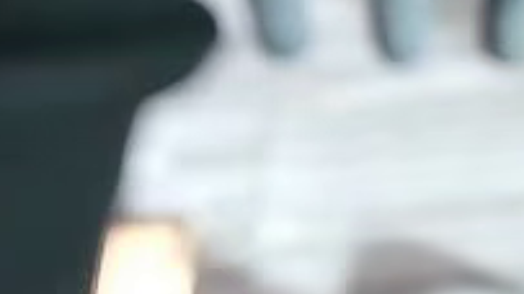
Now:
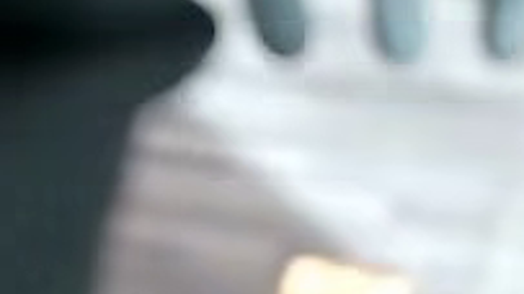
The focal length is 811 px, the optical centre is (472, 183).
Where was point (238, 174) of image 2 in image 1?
hidden
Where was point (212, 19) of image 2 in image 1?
on the gripper
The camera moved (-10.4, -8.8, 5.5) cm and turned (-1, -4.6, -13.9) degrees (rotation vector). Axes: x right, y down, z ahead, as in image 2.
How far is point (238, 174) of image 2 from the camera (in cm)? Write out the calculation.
Match in image 1: hidden, so can't triangulate
Depth by eye ≈ 57.6 cm
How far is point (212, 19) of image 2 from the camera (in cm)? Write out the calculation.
Match in image 1: it moves with the camera, so can't triangulate
Depth by eye ≈ 7.5 cm
